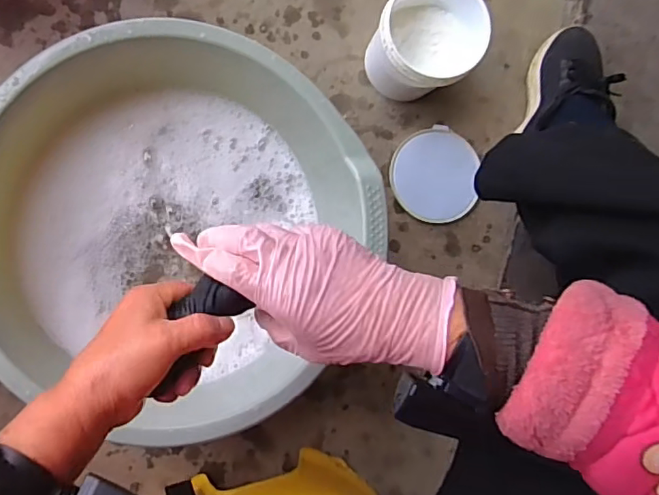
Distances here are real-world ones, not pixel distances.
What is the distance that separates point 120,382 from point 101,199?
13.38 inches

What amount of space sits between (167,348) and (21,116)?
1.117 ft

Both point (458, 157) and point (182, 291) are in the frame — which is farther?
point (458, 157)

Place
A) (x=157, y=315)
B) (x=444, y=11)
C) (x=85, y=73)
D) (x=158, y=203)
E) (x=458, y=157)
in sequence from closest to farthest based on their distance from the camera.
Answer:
(x=157, y=315) → (x=85, y=73) → (x=158, y=203) → (x=444, y=11) → (x=458, y=157)

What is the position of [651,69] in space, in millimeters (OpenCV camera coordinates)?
(471, -267, 870)

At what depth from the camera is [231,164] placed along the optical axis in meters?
0.635

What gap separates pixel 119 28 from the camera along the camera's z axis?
487 millimetres

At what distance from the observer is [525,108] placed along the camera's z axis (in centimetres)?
80.4

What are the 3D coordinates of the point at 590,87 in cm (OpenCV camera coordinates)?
(31.8, -19.9, 71.2)

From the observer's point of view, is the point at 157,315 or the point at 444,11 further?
the point at 444,11

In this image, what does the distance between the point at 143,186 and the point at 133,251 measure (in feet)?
0.255

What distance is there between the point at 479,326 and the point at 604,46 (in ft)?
2.309

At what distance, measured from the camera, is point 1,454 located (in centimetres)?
26.1

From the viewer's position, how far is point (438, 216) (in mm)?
788

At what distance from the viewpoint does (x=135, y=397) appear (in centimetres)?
30.6

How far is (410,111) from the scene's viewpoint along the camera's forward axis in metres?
0.773

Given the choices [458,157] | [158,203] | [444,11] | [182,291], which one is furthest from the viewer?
[458,157]

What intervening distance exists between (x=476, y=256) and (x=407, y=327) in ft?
1.535

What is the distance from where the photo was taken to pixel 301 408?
2.330 feet

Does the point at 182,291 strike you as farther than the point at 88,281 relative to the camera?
No

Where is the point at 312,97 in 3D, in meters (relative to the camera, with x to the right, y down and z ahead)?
(-0.018, -0.155, 0.545)

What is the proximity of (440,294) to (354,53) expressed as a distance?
19.85 inches

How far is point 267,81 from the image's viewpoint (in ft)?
2.053
